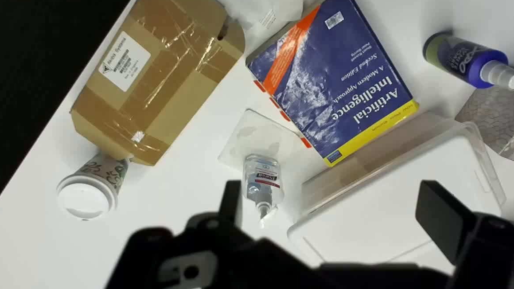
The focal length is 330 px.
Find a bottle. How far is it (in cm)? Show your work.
Pixel: (472, 61)
Endpoints: (468, 82), (480, 45)
Apparent size = √((480 - 468)² + (82 - 45)²) = 39 px
Real size ≈ 5.1 cm
Distance from the camera = focal length × real size / apparent size = 330 × 5.1 / 39 = 43.2 cm
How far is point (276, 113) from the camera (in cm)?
59.3
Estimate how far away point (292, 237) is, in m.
0.58
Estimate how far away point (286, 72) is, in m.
0.52
